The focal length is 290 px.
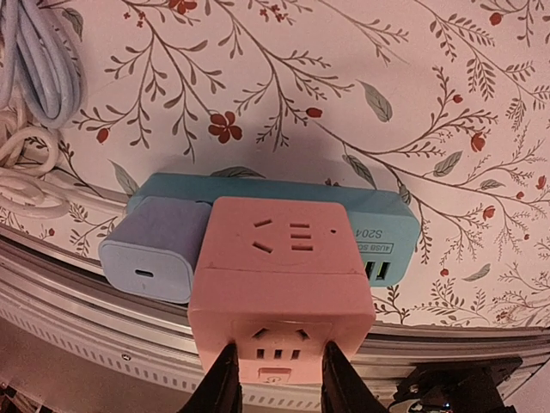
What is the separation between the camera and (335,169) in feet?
0.53

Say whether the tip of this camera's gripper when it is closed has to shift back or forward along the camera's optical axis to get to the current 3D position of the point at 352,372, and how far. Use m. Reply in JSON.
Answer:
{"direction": "back", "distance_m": 0.023}

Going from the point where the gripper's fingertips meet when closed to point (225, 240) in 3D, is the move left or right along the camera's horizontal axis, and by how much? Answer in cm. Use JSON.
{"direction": "left", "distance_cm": 1.9}

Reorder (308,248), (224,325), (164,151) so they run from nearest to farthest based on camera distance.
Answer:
1. (224,325)
2. (308,248)
3. (164,151)

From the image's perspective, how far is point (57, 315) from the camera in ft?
0.77

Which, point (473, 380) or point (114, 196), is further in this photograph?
point (473, 380)

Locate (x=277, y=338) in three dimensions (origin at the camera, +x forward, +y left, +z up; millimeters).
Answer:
(88, 0, -43)

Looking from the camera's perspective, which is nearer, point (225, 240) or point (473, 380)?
point (225, 240)

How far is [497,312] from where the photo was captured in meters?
0.22

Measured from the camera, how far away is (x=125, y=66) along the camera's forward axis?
0.448 feet

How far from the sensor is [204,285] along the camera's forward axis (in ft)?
0.28

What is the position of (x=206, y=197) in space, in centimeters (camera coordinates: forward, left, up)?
(14.8, 3.6, 0.4)

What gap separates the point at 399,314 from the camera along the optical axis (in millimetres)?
216

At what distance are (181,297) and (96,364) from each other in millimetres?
282

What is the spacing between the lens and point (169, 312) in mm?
228

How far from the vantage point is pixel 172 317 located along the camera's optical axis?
0.23 meters

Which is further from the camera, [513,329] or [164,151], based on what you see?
[513,329]

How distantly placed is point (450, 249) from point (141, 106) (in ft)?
0.74

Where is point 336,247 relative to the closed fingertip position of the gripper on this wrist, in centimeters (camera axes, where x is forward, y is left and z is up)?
(1.3, -2.1, 3.7)

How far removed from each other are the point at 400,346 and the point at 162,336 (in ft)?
0.75

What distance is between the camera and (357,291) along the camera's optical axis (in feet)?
0.29

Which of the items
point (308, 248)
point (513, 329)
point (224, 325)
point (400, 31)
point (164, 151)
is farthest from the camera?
point (513, 329)

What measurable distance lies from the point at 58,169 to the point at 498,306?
1.292ft

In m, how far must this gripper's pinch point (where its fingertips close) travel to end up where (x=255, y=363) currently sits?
0.01

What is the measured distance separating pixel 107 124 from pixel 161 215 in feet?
0.26

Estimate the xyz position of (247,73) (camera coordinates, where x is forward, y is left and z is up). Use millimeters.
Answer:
(140, 15, 67)

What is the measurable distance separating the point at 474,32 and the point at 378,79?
0.233 feet
